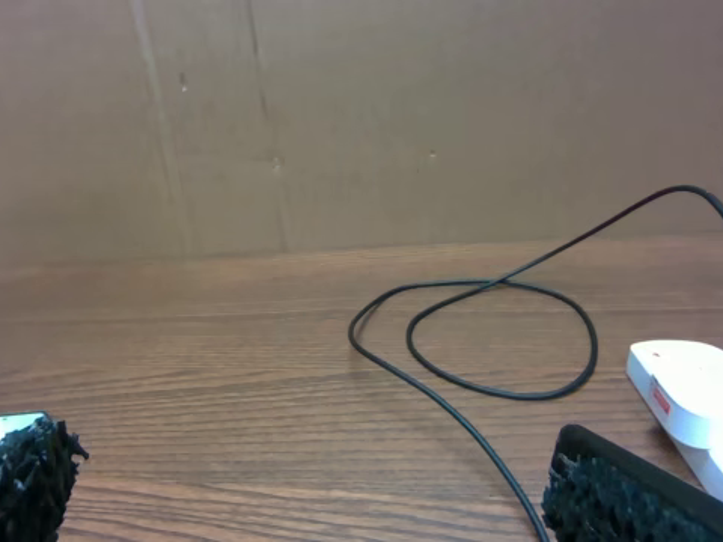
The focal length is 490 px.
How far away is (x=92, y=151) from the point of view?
616 mm

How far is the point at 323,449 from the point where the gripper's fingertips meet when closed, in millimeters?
258

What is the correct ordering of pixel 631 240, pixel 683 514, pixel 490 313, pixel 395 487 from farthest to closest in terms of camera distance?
pixel 631 240
pixel 490 313
pixel 395 487
pixel 683 514

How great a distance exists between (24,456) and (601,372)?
15.60 inches

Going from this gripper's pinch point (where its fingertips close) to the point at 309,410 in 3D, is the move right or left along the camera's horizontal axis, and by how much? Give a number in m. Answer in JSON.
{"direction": "left", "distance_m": 0.031}

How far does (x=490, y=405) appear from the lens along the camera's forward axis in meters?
0.364

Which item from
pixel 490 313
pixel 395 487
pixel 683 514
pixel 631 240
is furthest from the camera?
pixel 631 240

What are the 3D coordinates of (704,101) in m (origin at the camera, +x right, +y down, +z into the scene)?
(0.357, -0.178, 0.542)

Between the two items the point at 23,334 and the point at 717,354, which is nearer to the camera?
the point at 717,354

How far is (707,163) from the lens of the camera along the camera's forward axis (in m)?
0.568

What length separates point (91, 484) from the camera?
32.0 cm

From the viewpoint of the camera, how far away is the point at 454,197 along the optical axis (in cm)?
60.6

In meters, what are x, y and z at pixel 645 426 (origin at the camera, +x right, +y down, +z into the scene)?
(0.185, 0.102, 0.337)

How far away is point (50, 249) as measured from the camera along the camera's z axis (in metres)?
0.683

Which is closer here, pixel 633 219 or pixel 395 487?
pixel 395 487

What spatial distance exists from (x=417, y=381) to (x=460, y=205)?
1.005 ft

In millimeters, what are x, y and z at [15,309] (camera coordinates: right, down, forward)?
(-430, 48, 567)

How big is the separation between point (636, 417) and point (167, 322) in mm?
428

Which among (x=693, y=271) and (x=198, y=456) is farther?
(x=693, y=271)

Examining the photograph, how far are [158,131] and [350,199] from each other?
0.258 metres

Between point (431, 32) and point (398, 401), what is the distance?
15.39 inches

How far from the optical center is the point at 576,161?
1.894 ft

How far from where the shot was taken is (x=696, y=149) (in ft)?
1.848

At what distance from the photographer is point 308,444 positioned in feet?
1.119

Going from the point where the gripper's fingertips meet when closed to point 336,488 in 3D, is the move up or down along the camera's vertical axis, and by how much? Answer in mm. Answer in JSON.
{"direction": "down", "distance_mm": 102}

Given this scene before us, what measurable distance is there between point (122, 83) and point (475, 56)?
1.373ft

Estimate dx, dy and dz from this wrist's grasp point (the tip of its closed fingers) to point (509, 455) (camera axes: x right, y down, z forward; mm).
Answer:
(103, 84, 228)
